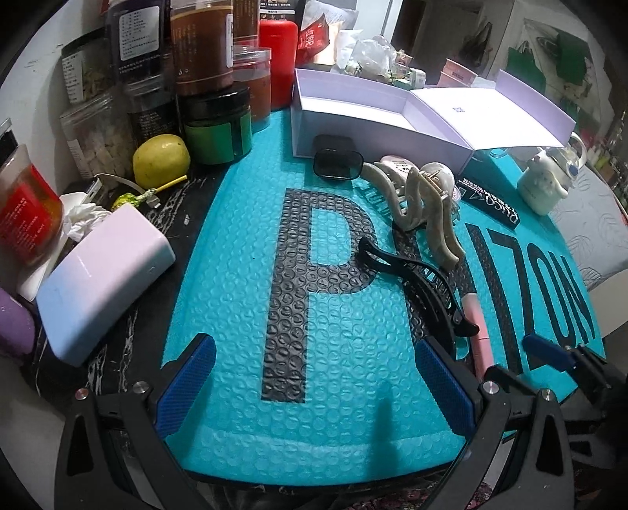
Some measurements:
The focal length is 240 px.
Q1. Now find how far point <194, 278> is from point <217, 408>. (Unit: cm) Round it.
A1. 9 centimeters

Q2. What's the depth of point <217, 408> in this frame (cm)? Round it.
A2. 11 centimeters

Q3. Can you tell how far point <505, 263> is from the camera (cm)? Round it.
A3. 21 centimeters

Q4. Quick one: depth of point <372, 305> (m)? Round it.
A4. 0.16 meters

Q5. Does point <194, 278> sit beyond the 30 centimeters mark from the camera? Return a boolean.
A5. False

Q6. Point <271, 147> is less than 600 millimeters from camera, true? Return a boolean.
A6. True

